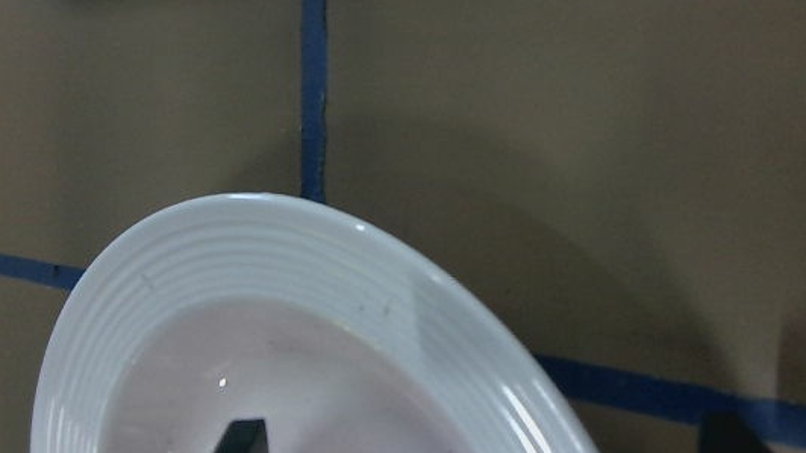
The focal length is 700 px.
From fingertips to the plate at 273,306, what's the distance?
It measures 0.071 m.
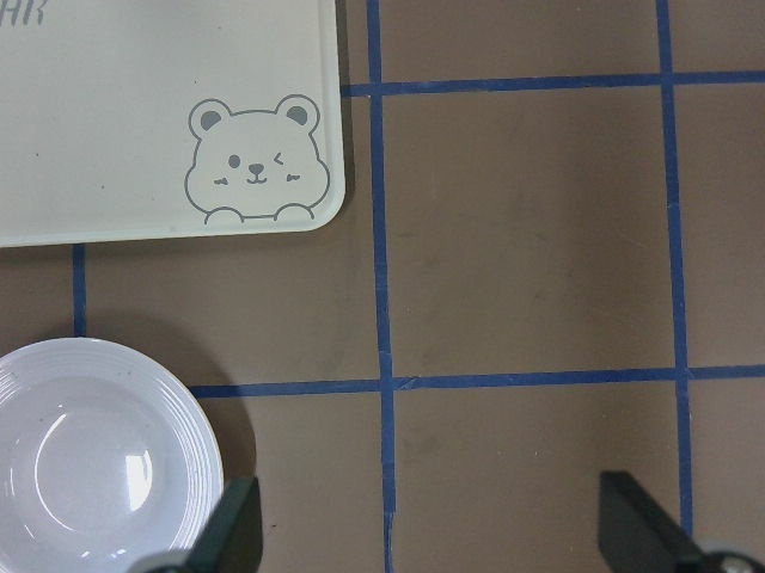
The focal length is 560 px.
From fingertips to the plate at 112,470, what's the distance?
It measures 0.376 m.
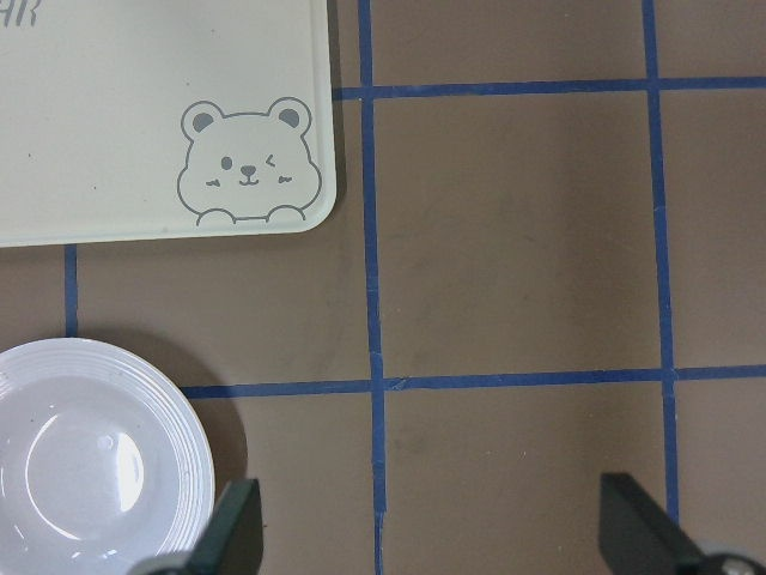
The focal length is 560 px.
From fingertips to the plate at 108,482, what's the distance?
It measures 0.381 m.
